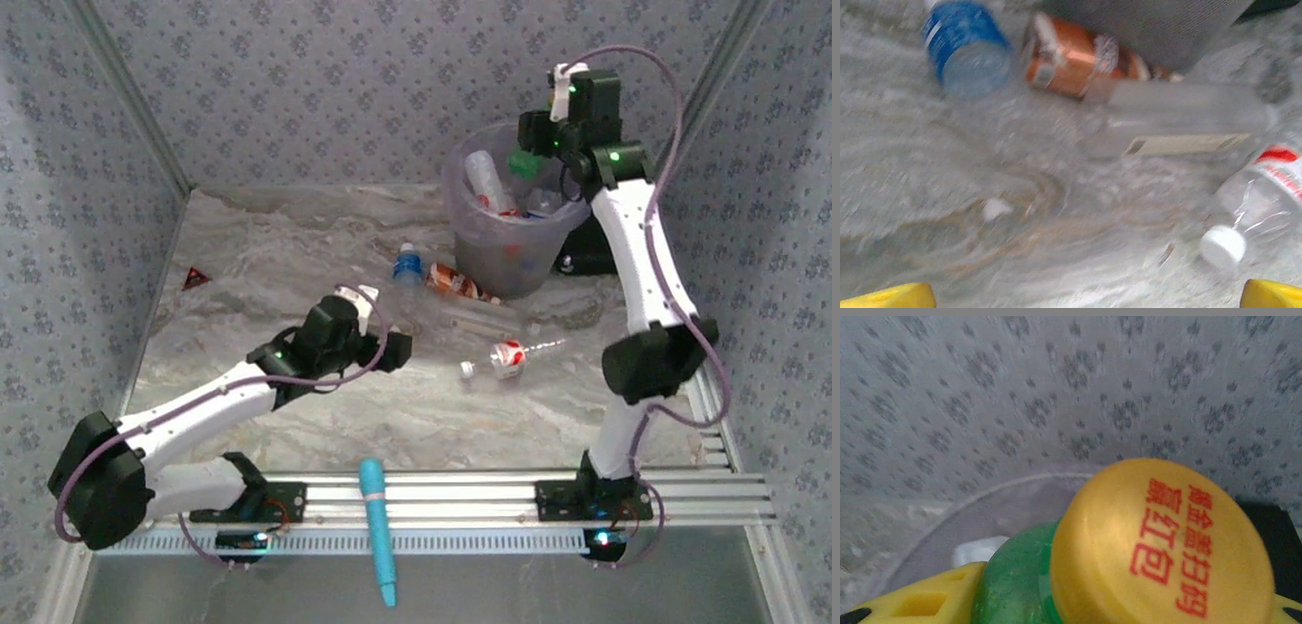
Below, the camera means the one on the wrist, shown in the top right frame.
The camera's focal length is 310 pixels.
> What distance lies between the blue-label bottle at 965,44 and the tips of the gripper?
The blue-label bottle at 965,44 is 20.6 cm away.
